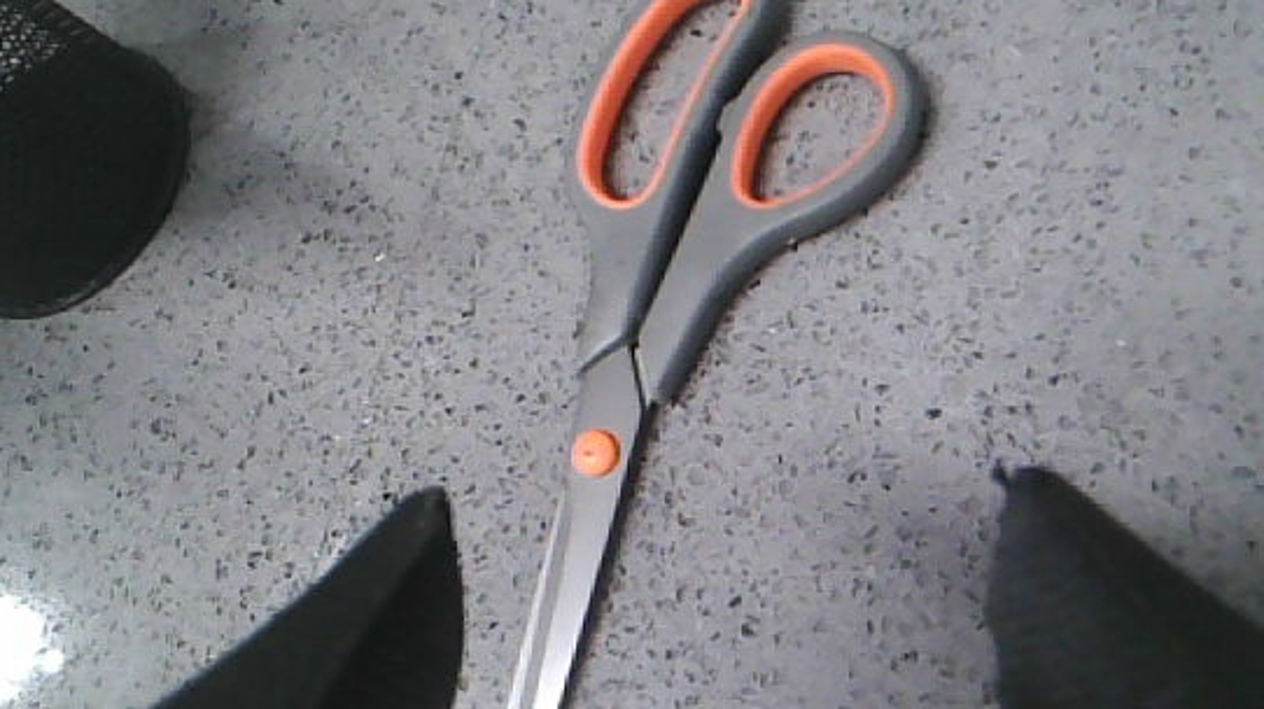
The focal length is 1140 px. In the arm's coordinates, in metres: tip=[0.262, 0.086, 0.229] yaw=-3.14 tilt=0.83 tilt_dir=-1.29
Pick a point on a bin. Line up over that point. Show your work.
Bin: at (59, 166)
Where the gripper would land: (918, 659)
Gap right in the image: about -0.202 m
Gap up in the image: about 0.127 m
Image right, in the arm's axes = (cos(yaw), sin(yaw)) = (cos(-3.14), sin(-3.14)) = (-1.000, -0.002)
Image up, in the arm's axes = (-sin(yaw), cos(yaw)) = (0.002, -1.000)
Move = gap right * image right + gap up * image up = -0.202 * (-1.000, -0.002) + 0.127 * (0.002, -1.000) = (0.202, -0.127) m
Target = tip + move = (0.262, 0.086) + (0.202, -0.127) = (0.464, -0.041) m
Length of the move = sqrt(0.202^2 + (-0.127)^2) = 0.239 m
Lined up before moving (within 0.02 m)? 0.239 >= 0.02, so no
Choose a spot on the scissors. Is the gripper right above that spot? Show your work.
Scissors: at (654, 327)
Where the gripper would land: (918, 659)
Gap right in the image: about -0.049 m
Gap up in the image: about 0.070 m
Image right, in the arm's axes = (cos(yaw), sin(yaw)) = (cos(-3.14), sin(-3.14)) = (-1.000, -0.002)
Image up, in the arm's axes = (-sin(yaw), cos(yaw)) = (0.002, -1.000)
Move = gap right * image right + gap up * image up = -0.049 * (-1.000, -0.002) + 0.070 * (0.002, -1.000) = (0.049, -0.070) m
Target = tip + move = (0.262, 0.086) + (0.049, -0.070) = (0.311, 0.016) m
Length of the move = sqrt(0.049^2 + (-0.070)^2) = 0.085 m
Lined up (within 0.02 m)? 0.085 >= 0.02, so no
